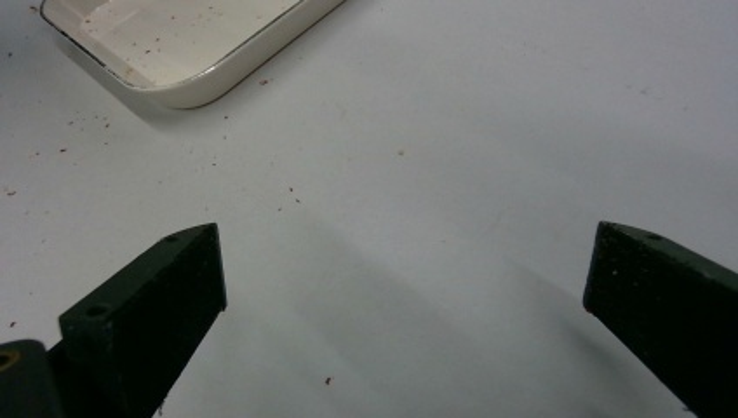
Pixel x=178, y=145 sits 16.5 cm from the camera.
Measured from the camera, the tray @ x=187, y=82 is 15.7 cm away.
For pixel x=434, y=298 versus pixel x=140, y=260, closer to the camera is pixel x=140, y=260.
